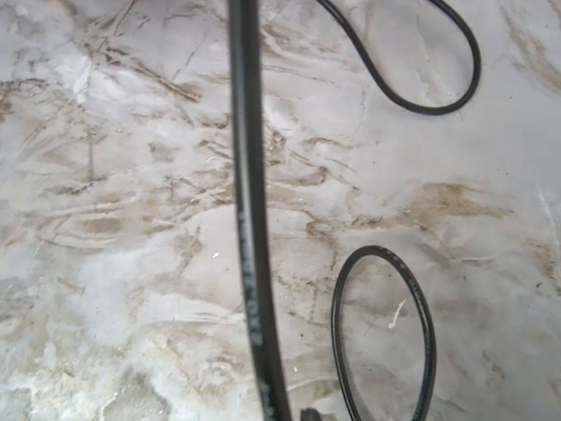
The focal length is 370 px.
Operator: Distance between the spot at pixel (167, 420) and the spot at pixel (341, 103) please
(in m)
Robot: ~0.205 m
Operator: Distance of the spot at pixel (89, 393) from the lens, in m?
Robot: ~0.201 m
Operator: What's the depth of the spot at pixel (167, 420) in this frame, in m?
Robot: ~0.195 m
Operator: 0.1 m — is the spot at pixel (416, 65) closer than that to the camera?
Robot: no
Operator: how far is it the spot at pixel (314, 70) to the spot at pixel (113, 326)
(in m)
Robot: ~0.196 m
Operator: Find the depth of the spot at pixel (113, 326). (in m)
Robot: ~0.210 m
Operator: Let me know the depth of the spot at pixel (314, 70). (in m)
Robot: ~0.254 m
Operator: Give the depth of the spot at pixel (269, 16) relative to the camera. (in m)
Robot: ~0.268 m
